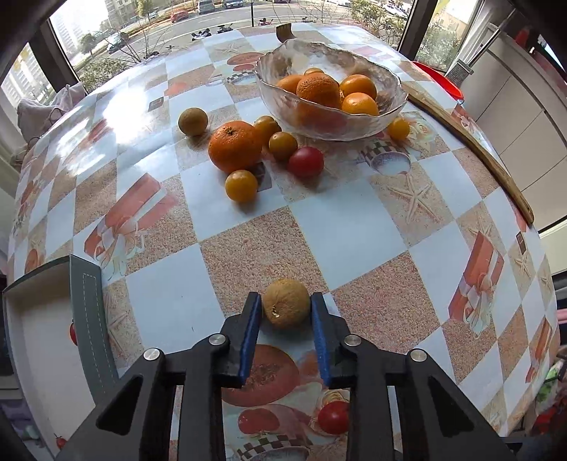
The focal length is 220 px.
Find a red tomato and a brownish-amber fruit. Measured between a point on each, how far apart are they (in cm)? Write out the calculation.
Red tomato: at (306, 162), depth ≈ 14.0 cm
Brownish-amber fruit: at (286, 303), depth ≈ 10.8 cm
Difference in the image plane ≈ 8.6 cm
Depth difference = 14.0 - 10.8 = 3.2 cm
Straight-line distance = √(difference in the image plane² + depth difference²) = √(8.6² + 3.2²) = 9.2 cm
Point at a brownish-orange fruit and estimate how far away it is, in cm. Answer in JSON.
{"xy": [235, 146], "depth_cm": 13.0}
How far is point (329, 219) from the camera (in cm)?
14.6
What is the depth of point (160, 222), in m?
0.14
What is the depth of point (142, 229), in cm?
14.0
